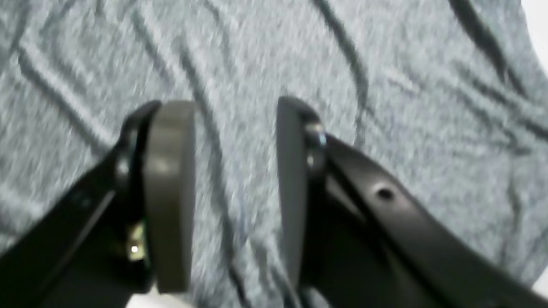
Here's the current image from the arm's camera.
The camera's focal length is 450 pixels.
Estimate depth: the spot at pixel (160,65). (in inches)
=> 13.3
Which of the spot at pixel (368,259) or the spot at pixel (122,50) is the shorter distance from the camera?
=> spot at pixel (368,259)
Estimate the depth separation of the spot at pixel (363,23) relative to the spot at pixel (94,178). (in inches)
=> 12.3
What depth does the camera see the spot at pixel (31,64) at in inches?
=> 12.8
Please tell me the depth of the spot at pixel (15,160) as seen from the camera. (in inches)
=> 11.4
